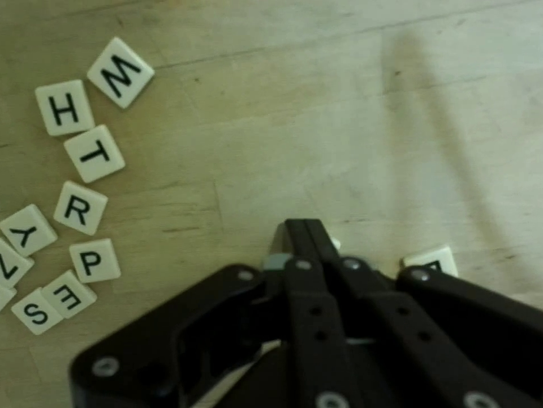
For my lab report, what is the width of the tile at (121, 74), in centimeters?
1.9 centimeters.
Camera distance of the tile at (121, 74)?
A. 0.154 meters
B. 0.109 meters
A
